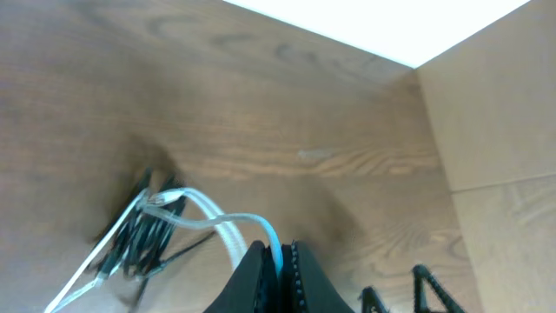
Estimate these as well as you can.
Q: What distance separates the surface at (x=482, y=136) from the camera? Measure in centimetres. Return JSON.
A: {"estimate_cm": 75.4}
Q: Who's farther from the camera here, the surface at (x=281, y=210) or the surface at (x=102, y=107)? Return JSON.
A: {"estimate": "surface at (x=281, y=210)"}
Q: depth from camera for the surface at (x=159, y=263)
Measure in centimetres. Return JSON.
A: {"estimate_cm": 35.5}
